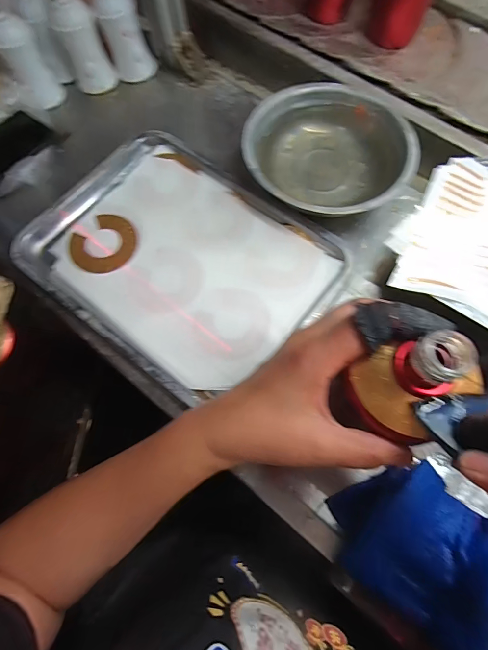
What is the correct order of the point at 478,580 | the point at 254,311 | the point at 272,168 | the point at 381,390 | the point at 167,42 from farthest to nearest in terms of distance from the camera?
the point at 167,42 → the point at 272,168 → the point at 254,311 → the point at 478,580 → the point at 381,390

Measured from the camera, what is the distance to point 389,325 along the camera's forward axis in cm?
18.7

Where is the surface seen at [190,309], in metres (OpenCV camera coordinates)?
(-0.061, -0.018, 0.398)

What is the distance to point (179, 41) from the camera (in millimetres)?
520

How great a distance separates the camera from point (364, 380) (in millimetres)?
198

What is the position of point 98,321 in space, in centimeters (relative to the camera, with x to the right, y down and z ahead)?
(-15.7, -0.3, 38.2)

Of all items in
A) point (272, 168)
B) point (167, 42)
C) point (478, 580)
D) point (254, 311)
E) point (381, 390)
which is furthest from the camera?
point (167, 42)

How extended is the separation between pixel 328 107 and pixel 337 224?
15.1cm

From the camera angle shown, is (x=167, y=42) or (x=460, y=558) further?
(x=167, y=42)

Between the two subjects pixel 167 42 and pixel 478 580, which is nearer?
pixel 478 580

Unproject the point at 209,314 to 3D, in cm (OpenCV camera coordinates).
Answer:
(-3.9, -1.2, 39.5)

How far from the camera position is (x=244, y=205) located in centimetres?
44.9

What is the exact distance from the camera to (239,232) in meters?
0.438

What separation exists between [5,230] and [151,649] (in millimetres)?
483

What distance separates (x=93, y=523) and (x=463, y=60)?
0.717m

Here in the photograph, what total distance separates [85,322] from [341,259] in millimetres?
298

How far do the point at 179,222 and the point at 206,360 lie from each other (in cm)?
19.3

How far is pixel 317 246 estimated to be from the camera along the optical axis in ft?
1.368

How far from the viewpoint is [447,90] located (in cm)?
48.3

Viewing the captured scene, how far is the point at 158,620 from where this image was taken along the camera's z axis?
217mm

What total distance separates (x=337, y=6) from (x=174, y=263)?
480 mm

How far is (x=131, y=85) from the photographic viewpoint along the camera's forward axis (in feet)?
1.821

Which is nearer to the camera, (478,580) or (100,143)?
(478,580)
